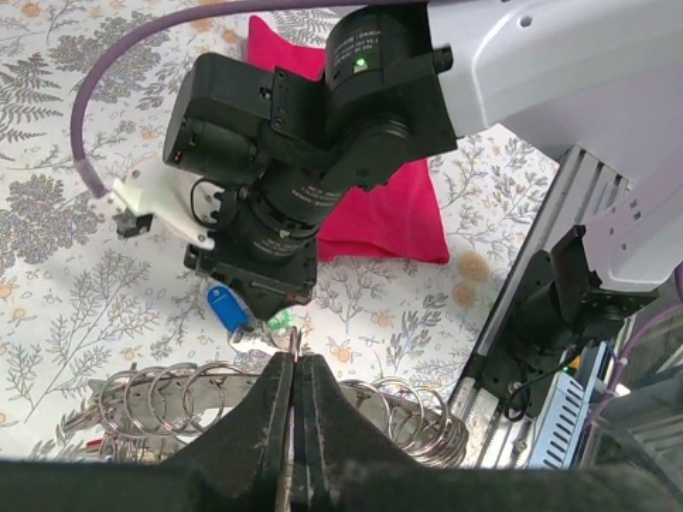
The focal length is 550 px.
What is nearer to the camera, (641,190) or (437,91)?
(437,91)

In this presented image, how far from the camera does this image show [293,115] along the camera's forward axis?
1.008 feet

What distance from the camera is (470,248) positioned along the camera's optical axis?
634 mm

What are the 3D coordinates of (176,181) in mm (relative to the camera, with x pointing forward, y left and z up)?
(376, 114, 51)

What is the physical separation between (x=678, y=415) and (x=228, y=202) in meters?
0.575

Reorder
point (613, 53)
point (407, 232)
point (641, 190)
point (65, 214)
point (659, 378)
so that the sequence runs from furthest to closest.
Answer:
point (659, 378)
point (407, 232)
point (65, 214)
point (641, 190)
point (613, 53)

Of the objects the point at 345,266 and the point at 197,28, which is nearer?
the point at 345,266

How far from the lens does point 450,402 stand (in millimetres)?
528

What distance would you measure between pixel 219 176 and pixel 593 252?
322 millimetres

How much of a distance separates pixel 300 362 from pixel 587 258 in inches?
16.24

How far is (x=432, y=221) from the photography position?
0.618 meters

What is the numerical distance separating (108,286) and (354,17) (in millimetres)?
312

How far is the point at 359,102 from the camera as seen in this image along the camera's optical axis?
0.920 feet

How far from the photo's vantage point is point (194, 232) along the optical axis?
0.378 meters

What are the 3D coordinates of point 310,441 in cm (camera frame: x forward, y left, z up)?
(8.5, 0.5, -2.9)

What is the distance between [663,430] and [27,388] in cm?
64.8

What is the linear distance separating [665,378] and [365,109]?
574mm

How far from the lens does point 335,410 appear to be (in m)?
0.097

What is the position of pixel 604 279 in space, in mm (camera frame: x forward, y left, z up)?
(458, -213, -20)

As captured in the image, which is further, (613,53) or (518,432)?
(518,432)

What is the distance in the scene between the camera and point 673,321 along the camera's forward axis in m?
0.716

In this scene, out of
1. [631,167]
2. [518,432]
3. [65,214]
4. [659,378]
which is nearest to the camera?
[65,214]

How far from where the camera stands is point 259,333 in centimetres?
49.6
